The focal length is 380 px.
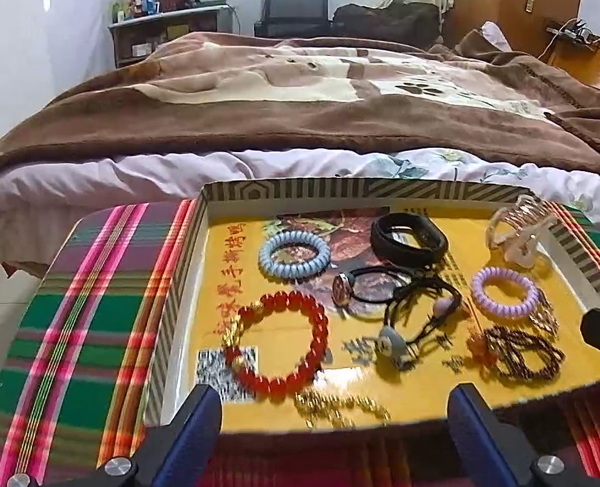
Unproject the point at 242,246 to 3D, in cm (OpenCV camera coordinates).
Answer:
(-4.8, 0.2, 31.0)

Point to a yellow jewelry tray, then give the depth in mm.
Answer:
(194, 301), 262 mm

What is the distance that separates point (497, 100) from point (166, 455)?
1.31 m

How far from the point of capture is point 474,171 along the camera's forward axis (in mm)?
550

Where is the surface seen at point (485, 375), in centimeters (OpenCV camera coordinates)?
(11.6, 8.1, 20.5)

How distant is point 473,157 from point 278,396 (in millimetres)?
555

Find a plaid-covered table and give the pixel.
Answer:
(84,350)

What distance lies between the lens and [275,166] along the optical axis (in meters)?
0.55

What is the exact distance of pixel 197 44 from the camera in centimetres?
143.8

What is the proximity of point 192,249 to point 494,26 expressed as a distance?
2.10 meters

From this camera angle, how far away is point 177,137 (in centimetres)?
58.7

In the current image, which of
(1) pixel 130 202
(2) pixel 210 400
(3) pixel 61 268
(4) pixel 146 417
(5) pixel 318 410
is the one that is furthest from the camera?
(1) pixel 130 202

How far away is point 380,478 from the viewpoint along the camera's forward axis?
161mm

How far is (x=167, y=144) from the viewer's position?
1.896 feet

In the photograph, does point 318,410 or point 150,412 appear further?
point 318,410

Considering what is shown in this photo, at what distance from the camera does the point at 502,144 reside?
709mm

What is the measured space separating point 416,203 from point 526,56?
5.442ft

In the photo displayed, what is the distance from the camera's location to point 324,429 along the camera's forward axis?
0.15m

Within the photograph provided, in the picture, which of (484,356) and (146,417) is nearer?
(146,417)
